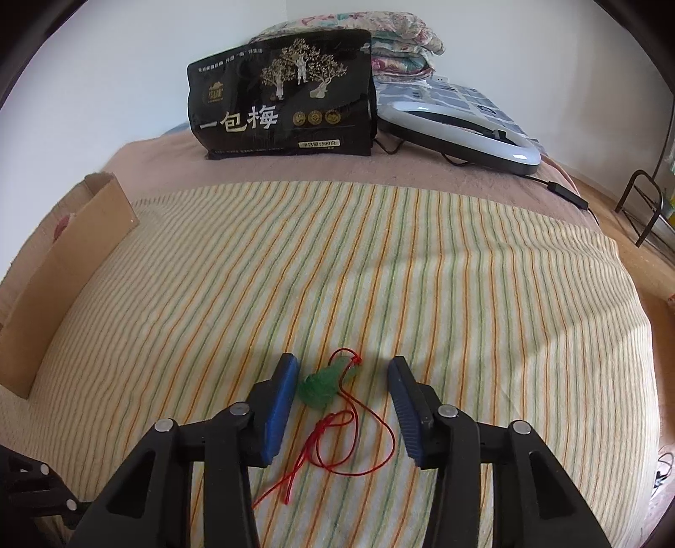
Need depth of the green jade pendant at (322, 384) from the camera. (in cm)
11.2 centimetres
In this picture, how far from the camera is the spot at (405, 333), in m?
0.127 metres
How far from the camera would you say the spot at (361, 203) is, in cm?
19.8 centimetres
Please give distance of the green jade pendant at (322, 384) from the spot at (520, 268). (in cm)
15.1 centimetres
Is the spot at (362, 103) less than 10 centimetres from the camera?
No
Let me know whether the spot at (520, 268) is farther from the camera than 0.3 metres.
No
